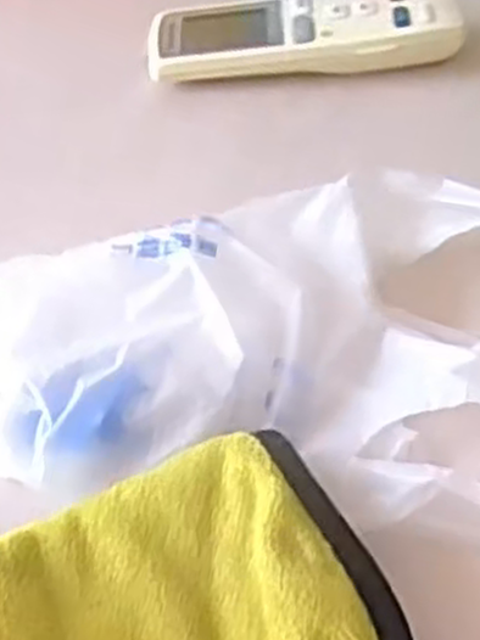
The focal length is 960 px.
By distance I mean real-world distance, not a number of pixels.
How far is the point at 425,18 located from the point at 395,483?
0.853ft

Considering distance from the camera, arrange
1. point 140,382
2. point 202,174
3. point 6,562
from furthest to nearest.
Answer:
point 202,174, point 140,382, point 6,562

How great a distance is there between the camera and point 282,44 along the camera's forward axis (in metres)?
0.479

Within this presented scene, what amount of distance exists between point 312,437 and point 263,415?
19 millimetres

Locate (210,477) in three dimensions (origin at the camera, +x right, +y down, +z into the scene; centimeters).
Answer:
(-1.0, 5.1, 30.5)

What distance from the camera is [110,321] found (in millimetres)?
349

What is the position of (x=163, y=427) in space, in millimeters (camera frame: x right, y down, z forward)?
(-26, 37, 326)

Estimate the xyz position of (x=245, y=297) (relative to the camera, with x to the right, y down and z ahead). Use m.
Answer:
(0.002, -0.008, 0.352)

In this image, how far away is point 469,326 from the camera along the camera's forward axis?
0.375 metres

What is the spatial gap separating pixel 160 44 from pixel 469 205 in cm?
19.4

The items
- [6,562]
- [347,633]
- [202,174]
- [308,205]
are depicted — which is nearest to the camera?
[347,633]

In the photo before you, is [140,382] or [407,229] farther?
[407,229]

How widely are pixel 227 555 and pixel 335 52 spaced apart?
274mm

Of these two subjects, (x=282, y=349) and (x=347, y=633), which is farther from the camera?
(x=282, y=349)

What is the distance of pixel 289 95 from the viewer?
1.566ft

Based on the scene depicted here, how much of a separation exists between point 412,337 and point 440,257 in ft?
0.162

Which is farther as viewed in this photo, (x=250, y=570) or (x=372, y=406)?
(x=372, y=406)

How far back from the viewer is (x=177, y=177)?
1.503ft

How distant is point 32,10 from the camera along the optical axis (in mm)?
547

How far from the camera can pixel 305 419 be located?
335 mm

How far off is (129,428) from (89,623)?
0.228 feet

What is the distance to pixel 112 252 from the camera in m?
0.363

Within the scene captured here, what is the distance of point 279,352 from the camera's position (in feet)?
1.134
